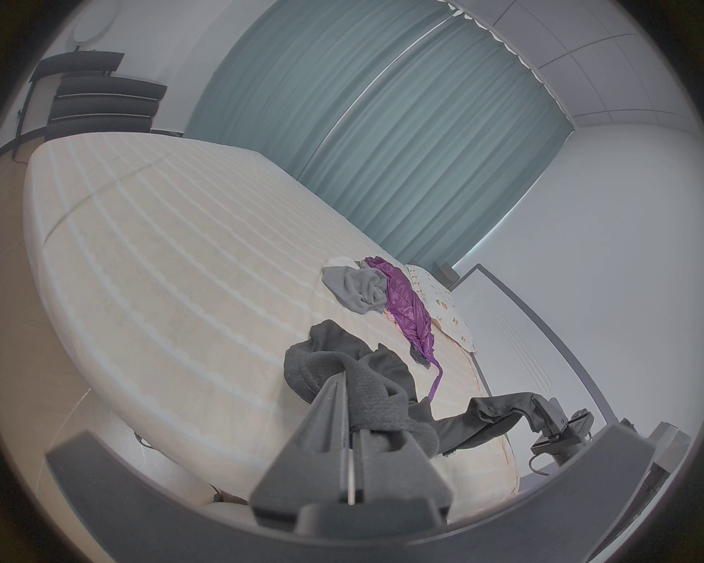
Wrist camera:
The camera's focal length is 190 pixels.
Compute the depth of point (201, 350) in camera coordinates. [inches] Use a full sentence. Looking through the camera, point (201, 350) is about 8.5 in away.
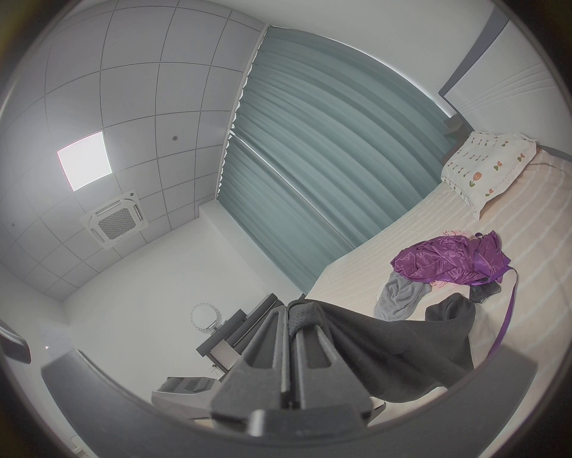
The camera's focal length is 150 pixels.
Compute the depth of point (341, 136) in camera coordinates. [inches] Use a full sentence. Looking through the camera, point (341, 136) is about 54.4 in away.
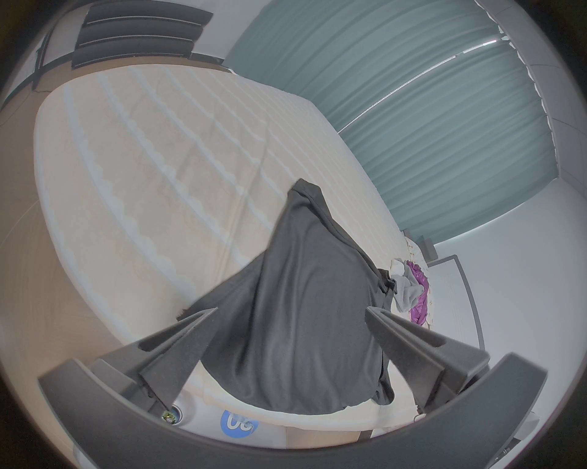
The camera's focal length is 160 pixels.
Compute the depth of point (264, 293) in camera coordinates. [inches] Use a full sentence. Looking through the camera, point (264, 293) is about 7.4 in away.
